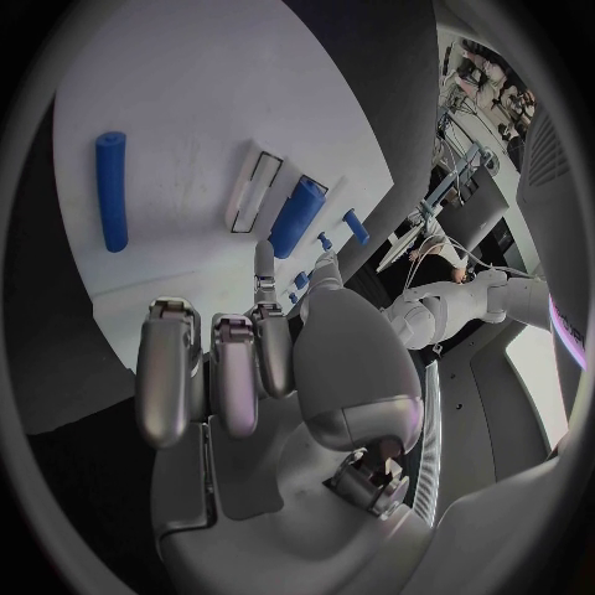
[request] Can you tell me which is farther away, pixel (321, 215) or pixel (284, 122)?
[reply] pixel (321, 215)
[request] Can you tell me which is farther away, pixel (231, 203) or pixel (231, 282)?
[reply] pixel (231, 282)
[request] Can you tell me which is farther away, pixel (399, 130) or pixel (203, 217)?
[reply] pixel (399, 130)
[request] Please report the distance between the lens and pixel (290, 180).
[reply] The depth is 11.0 cm.
